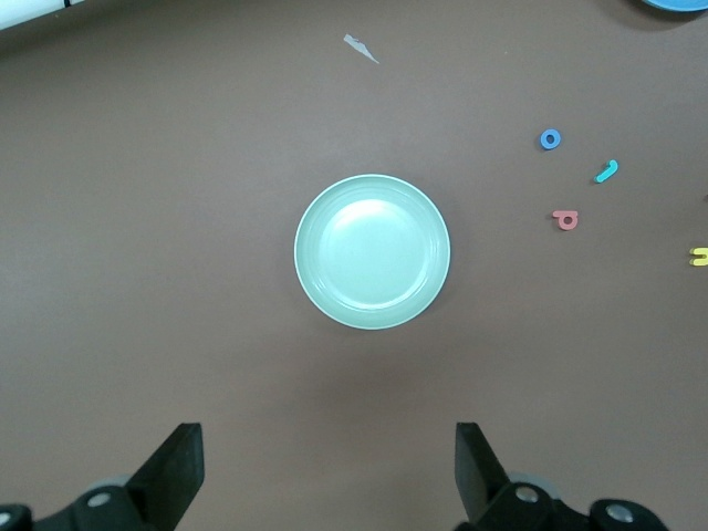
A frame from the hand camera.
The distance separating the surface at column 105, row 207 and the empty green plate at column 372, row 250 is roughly 36.1 cm.
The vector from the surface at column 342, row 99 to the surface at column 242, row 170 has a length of 15.9 cm.
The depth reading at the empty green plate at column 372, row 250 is 56.2 cm.
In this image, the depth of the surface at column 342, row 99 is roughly 55.0 cm.
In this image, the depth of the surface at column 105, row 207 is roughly 57.0 cm.
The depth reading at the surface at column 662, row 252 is 56.3 cm.
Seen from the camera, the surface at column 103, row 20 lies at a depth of 54.5 cm.
